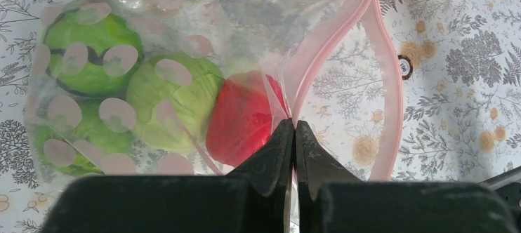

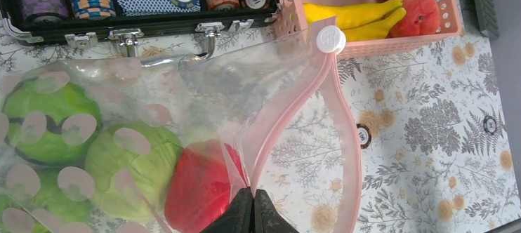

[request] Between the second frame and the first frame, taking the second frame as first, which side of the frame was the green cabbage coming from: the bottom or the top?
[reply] the bottom
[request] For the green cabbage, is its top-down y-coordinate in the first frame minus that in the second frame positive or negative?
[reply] negative
